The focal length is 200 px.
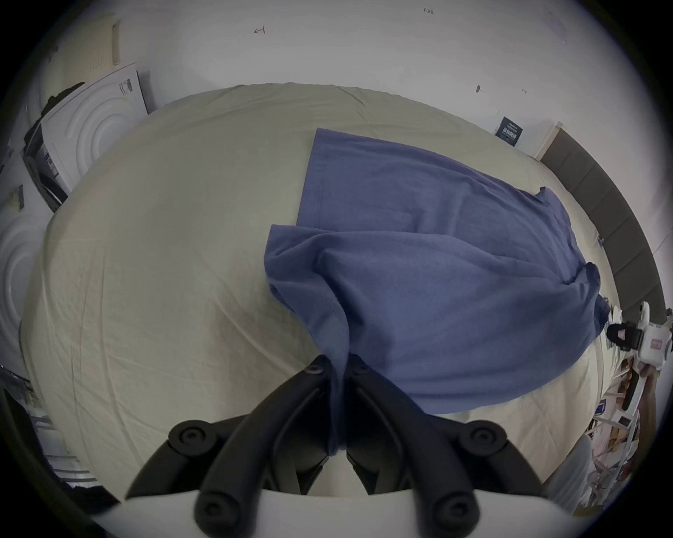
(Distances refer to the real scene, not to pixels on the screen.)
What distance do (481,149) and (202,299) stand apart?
0.626 m

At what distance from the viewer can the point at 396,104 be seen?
1.440ft

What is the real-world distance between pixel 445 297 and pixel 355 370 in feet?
0.434

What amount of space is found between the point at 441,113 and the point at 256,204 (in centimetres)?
76.3

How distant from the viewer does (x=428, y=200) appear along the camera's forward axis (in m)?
0.232

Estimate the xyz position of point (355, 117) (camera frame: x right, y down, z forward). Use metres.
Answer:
(0.036, -0.294, 0.312)

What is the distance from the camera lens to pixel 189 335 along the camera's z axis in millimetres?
115

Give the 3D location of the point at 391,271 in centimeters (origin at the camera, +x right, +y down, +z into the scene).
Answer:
(4.8, 0.2, 17.2)

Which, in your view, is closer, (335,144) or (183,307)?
(183,307)

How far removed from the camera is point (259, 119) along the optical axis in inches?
10.95

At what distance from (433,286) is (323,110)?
0.388 meters

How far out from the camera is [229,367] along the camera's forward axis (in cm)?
11.2

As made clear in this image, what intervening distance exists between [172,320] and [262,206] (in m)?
0.128

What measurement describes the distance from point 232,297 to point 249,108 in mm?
435

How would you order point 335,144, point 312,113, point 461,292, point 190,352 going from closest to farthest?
point 190,352 → point 461,292 → point 335,144 → point 312,113

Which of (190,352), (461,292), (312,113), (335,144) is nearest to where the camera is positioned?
(190,352)

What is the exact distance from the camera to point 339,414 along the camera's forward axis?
0.083 metres

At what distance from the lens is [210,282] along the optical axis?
0.444ft

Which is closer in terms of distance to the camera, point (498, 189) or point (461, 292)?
point (461, 292)

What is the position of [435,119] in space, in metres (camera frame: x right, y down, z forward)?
(0.286, -0.436, 0.422)

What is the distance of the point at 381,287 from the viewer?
0.167 meters

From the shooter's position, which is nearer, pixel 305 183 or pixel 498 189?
pixel 305 183

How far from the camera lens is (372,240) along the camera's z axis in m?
0.180
